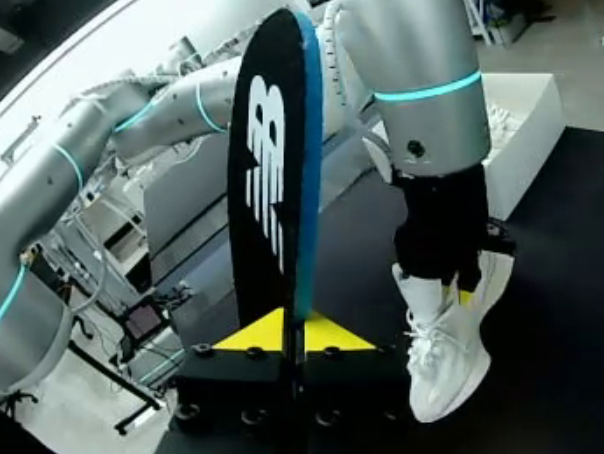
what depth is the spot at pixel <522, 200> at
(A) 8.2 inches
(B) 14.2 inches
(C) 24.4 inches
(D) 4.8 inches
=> (C) 24.4 inches
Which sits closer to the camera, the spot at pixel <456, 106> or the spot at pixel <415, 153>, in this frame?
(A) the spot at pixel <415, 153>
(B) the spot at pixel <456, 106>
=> (B) the spot at pixel <456, 106>
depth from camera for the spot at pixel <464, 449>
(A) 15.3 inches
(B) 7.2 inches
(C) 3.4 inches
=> (A) 15.3 inches
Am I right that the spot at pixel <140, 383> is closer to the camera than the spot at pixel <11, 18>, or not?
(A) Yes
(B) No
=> (A) Yes
